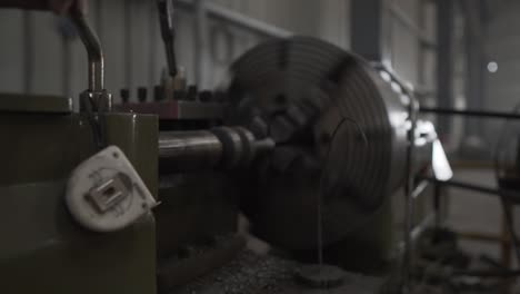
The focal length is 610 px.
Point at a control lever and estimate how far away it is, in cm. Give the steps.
Position in the image: (96, 81)
Opposite edges: (82, 13), (101, 147)
Span in the image = √((101 − 82)² + (147 − 13)²) = 135 px
Actual span ≈ 18.0 cm
Depth = focal length × actual span / span in the image = 610 × 18.0 / 135 = 81.3 cm
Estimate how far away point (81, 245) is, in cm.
78.8
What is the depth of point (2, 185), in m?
0.743
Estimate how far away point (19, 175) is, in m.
0.756
